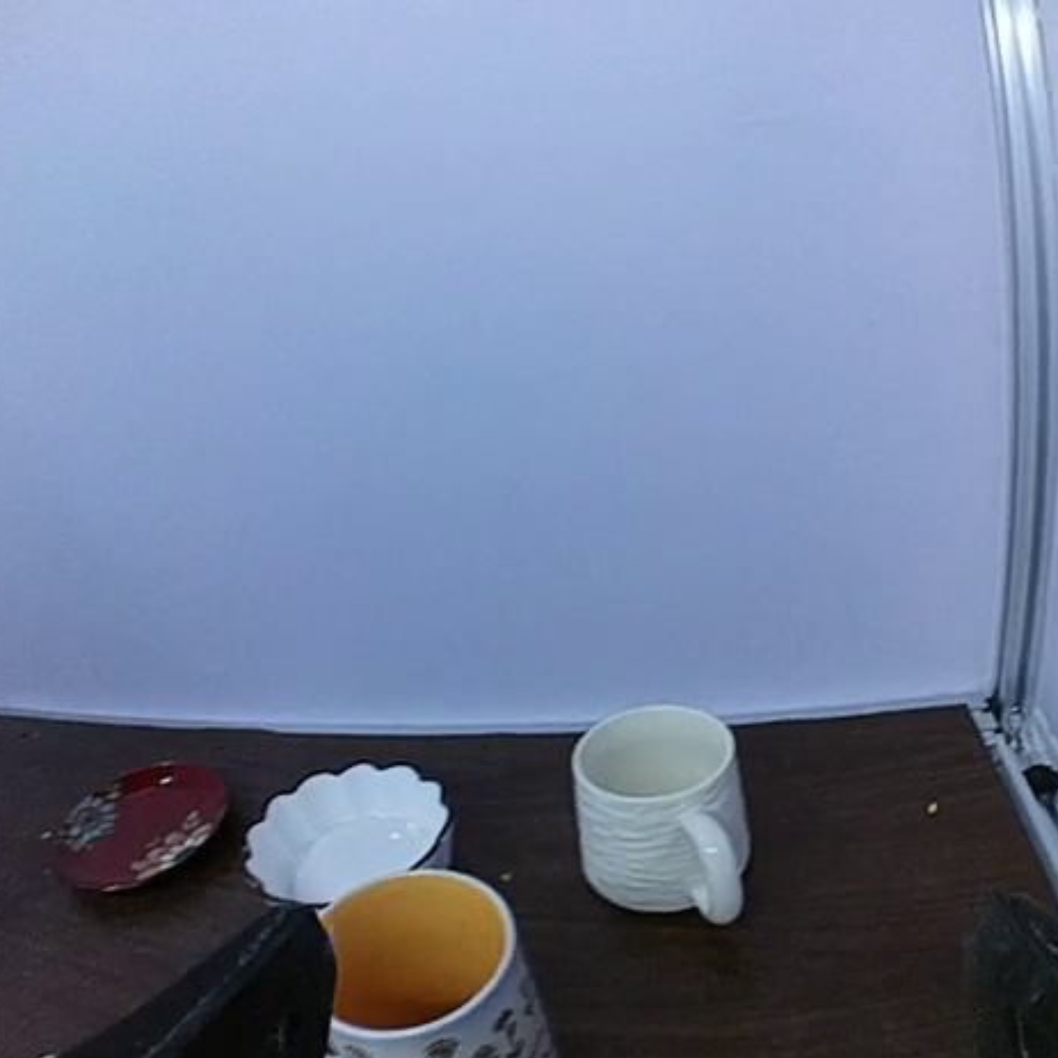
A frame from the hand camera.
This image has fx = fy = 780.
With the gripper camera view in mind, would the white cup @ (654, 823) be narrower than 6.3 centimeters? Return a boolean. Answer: false
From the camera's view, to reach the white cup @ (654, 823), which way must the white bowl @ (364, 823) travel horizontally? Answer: right
